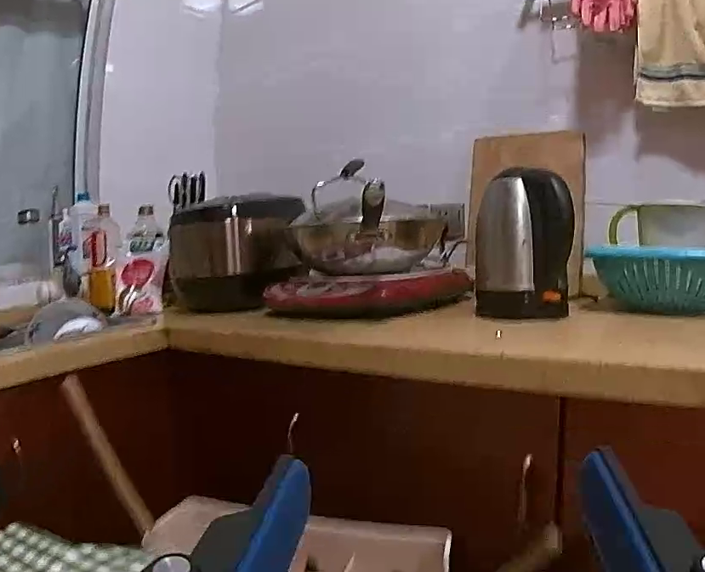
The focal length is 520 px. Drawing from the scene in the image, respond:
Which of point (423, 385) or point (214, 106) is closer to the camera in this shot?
point (423, 385)

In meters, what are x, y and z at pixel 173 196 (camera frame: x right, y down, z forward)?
(-0.460, -0.229, 1.262)

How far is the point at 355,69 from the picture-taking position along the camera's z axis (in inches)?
52.21

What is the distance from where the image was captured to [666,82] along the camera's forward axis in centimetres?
81.0

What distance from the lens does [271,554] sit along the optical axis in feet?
0.30

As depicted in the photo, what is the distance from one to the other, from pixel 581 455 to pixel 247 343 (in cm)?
51.1

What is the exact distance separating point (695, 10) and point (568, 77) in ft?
1.06

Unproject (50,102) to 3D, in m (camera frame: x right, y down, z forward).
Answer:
(-0.986, -0.595, 1.396)

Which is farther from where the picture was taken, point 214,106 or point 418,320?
point 214,106

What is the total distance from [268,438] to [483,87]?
87.7 cm

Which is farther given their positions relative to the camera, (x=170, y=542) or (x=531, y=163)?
(x=531, y=163)

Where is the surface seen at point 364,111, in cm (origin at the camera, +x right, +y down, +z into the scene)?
(2.0, -45.7, 131.9)

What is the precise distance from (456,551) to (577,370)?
1.006 feet

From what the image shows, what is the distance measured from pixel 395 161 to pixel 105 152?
856 millimetres

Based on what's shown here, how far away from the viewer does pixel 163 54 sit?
4.968 ft

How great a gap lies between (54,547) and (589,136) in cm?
115.9

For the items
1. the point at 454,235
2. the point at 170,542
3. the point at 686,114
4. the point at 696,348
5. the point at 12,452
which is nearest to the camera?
the point at 170,542

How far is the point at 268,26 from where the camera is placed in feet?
5.01

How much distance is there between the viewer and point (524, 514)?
1.789 feet

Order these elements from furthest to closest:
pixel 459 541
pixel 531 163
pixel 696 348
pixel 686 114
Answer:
pixel 531 163 > pixel 686 114 > pixel 459 541 > pixel 696 348

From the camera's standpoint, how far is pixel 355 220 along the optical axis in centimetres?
85.0

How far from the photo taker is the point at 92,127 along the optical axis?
4.589ft

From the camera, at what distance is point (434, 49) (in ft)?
3.88
